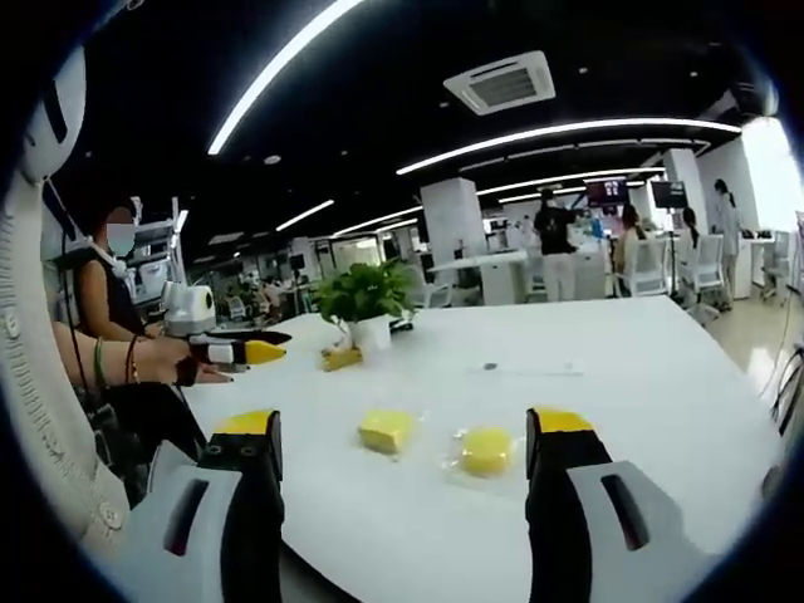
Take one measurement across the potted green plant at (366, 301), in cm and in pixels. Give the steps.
Real size ≈ 28.1 cm
Edge pixels: (347, 324), (398, 264)
Size in the image = √((398 - 347)² + (324 - 264)²) = 79 px
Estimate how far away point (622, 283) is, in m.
1.957
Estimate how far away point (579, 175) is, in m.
4.825
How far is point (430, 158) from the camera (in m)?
3.966
